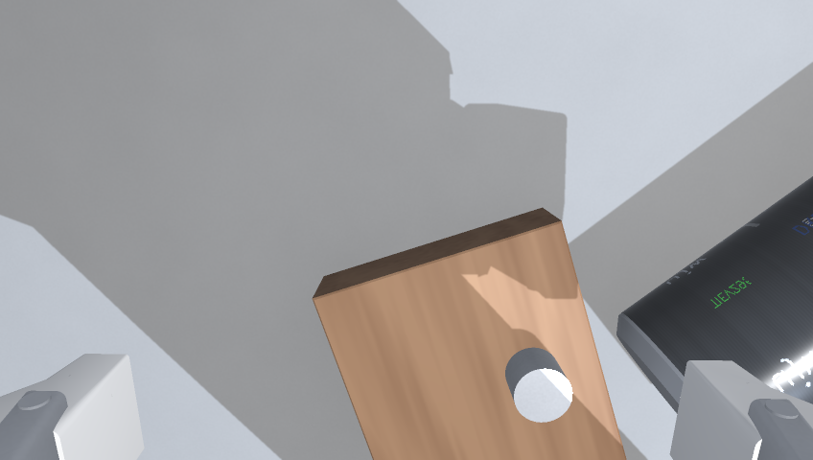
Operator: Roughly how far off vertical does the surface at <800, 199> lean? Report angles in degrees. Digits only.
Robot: 3
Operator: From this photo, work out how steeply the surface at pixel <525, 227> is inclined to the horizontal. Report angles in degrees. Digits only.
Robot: 89
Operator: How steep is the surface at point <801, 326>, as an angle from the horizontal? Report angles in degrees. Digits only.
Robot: 31
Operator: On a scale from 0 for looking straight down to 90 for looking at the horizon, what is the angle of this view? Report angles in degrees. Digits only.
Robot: 12
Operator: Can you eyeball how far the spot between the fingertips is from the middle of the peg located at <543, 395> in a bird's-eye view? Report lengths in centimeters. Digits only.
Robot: 4
